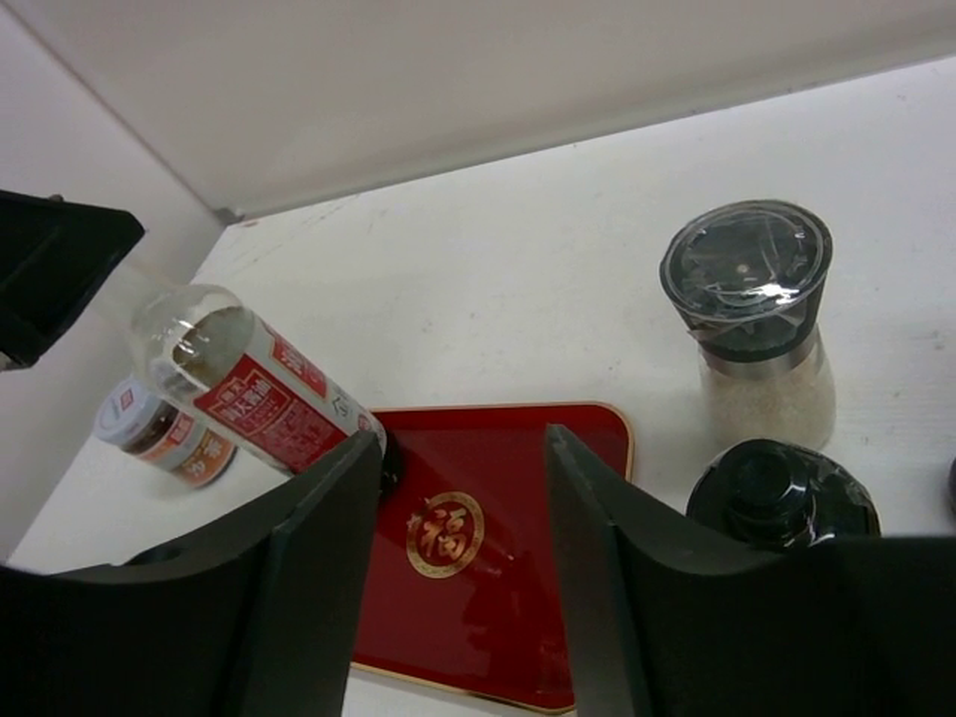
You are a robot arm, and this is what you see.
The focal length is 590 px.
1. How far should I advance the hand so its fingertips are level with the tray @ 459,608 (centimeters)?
2.7
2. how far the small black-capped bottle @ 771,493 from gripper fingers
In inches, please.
3.6
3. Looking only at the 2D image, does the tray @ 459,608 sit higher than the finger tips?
No
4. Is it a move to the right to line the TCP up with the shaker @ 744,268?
Yes
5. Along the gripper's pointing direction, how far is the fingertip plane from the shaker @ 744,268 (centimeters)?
8.9
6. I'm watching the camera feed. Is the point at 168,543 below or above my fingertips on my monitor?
Below
